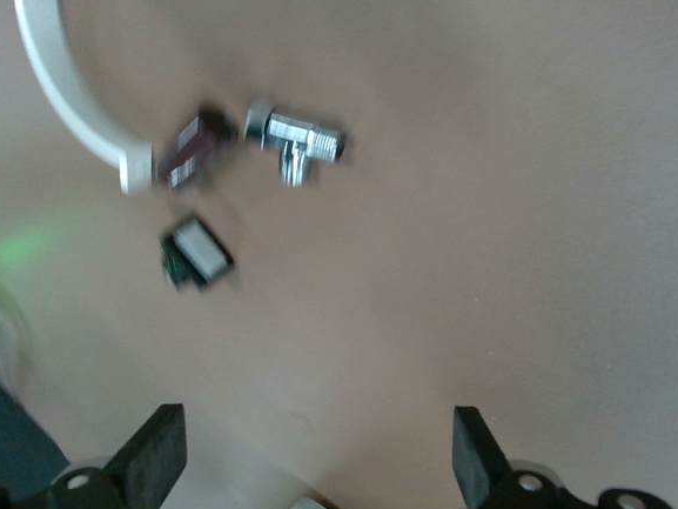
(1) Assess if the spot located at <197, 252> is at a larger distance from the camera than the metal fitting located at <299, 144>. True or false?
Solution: true
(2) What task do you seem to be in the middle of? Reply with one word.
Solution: Grasping
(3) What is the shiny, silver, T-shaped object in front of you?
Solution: It is a metal pipe fitting shaped like a T.
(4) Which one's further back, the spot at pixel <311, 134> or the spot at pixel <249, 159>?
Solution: From the camera's viewpoint, the farther of the spot at pixel <311, 134> and the spot at pixel <249, 159> is the spot at pixel <249, 159>.
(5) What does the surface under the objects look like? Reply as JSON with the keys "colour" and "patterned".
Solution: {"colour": "beige", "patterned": false}
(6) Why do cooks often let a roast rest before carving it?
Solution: Resting helps the meat hold on to its juices when it is cut.
